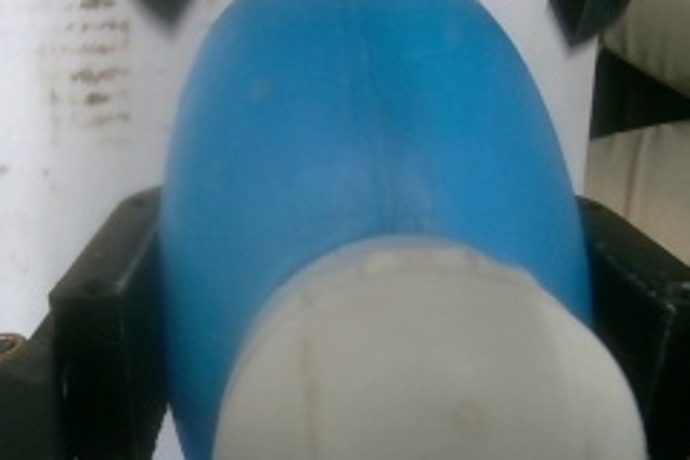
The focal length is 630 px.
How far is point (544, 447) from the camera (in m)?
0.052
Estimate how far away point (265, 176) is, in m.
0.076
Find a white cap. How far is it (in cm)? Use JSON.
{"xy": [429, 432], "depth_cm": 5.2}
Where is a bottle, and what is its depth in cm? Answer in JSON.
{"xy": [403, 403], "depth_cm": 5.3}
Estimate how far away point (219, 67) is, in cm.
8.9
